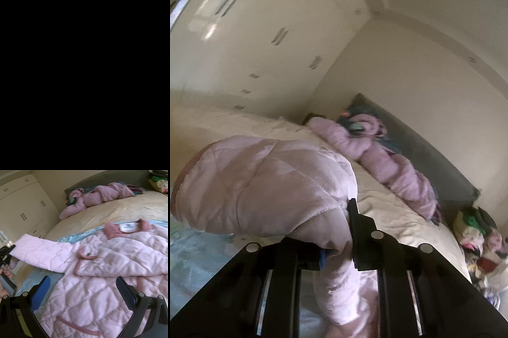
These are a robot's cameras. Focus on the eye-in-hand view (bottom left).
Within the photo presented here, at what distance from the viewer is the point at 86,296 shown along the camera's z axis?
0.668ft

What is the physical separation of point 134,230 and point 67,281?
35.0cm

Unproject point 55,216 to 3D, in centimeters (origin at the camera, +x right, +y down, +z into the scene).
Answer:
(-90.9, -123.2, 233.2)

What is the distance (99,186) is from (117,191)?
0.287m

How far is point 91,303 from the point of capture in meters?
0.183

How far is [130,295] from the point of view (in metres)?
0.066

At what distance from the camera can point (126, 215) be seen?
0.477 metres

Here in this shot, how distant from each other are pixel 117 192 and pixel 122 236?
94.3cm

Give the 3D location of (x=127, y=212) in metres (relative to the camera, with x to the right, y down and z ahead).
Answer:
(0.331, -0.318, 0.503)

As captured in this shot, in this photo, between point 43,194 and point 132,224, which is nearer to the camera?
point 132,224

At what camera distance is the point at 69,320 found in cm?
16.4

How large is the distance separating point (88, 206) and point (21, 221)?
63.57 inches

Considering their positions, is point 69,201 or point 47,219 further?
point 47,219

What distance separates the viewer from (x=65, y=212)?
4.182 feet

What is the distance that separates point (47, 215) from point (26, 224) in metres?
0.708

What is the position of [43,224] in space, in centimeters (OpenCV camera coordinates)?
(-114.2, -81.4, 197.6)

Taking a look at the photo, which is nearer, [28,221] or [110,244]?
[110,244]

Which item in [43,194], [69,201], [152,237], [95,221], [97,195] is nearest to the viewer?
[152,237]

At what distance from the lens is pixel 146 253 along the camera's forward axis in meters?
0.176

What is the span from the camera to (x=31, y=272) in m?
0.551

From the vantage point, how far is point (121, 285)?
0.092m

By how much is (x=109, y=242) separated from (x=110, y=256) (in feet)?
0.241

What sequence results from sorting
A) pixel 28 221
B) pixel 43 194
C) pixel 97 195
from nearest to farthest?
pixel 97 195 < pixel 28 221 < pixel 43 194
